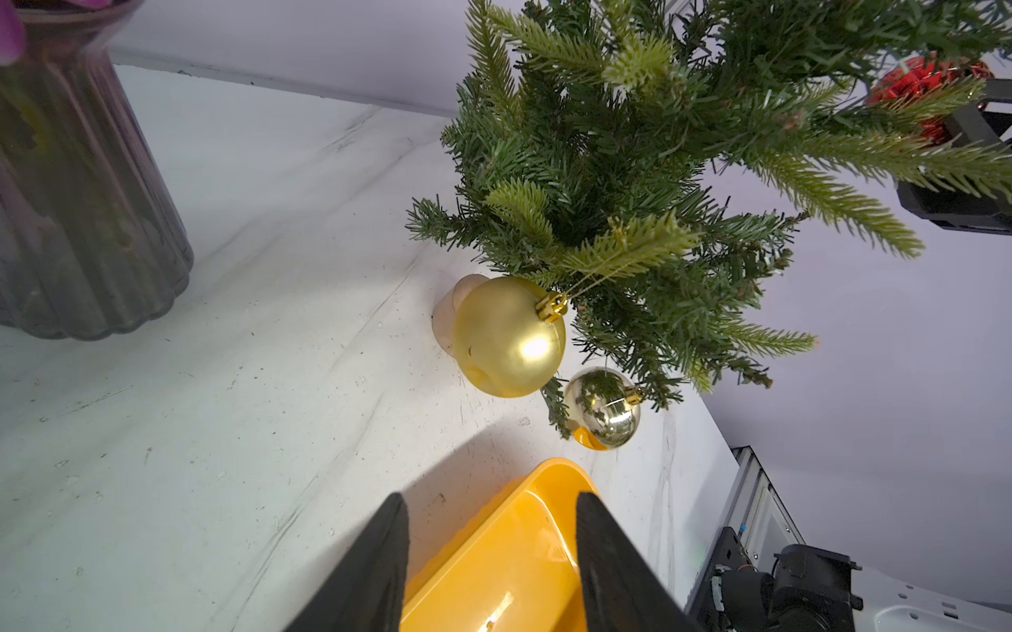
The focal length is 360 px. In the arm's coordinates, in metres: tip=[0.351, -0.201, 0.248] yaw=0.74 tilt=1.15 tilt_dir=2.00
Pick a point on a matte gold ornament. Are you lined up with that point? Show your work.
Matte gold ornament: at (509, 338)
Spot straight below the gripper: (316, 544)
Error right in the image ≈ 0.022 m
Error up in the image ≈ 0.068 m
Image right, in the arm's axes = (cos(yaw), sin(yaw)) = (cos(0.74), sin(0.74)) = (0.738, 0.674)
Image up, in the arm's axes = (-sin(yaw), cos(yaw)) = (-0.674, 0.738)
Move = error right × image right + error up × image up = 0.022 × (0.738, 0.674) + 0.068 × (-0.674, 0.738) = (-0.030, 0.065) m
Target = tip + move = (0.351, -0.201) + (-0.030, 0.065) = (0.321, -0.136) m
Distance to move = √((-0.030)² + 0.065²) = 0.072 m
Lined up (within 0.02 m)? 0.072 ≥ 0.02, so no
